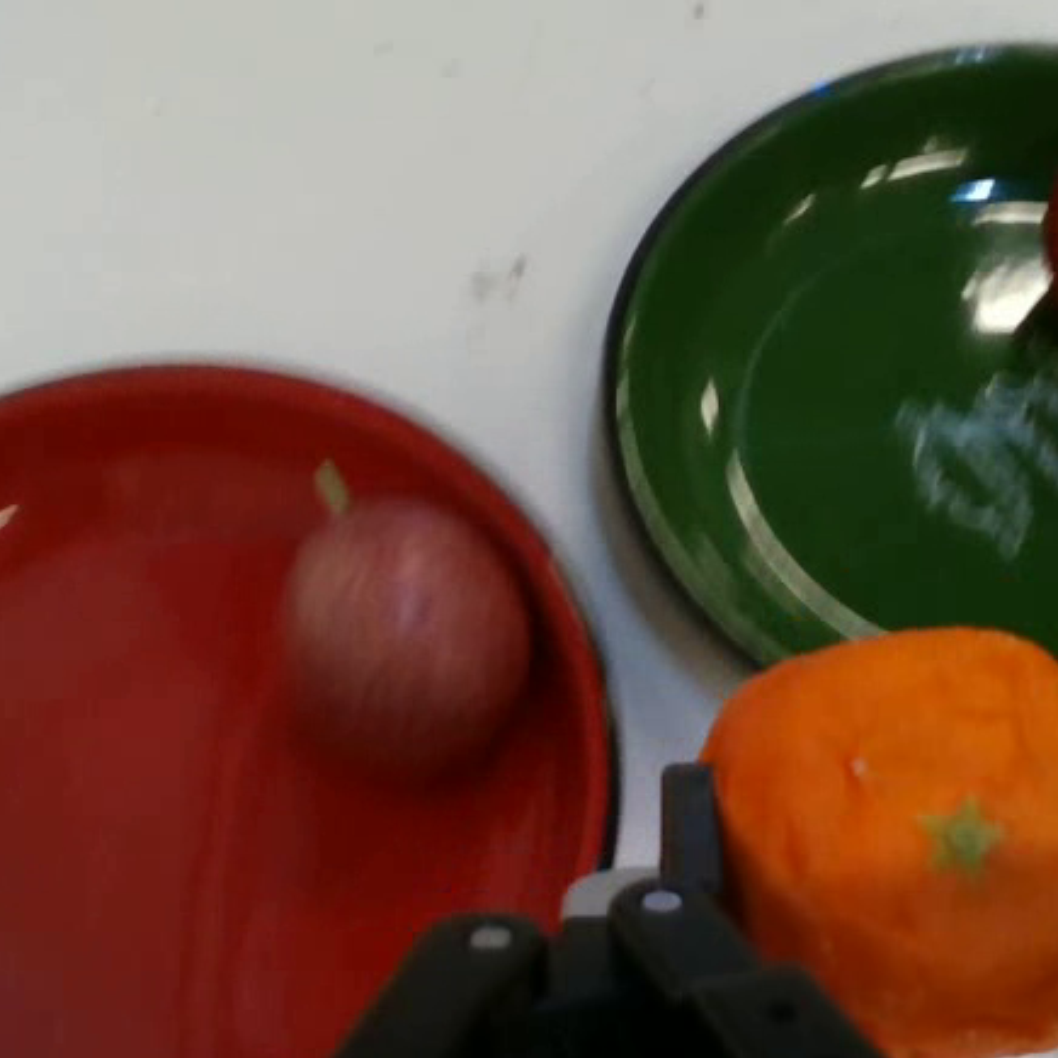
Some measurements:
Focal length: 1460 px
Depth reading at the orange near <930, 838>?
Answer:
Around 154 mm
quick check: the green plate near <840, 435> or the reddish fruit near <406, 636> closer to cam?
Answer:
The reddish fruit
In this picture, how far from the camera is the red plate near <64, 969>?
Answer:
Around 365 mm
Judging by the image, how wide do you think the reddish fruit near <406, 636> is?
Answer:
Around 60 mm
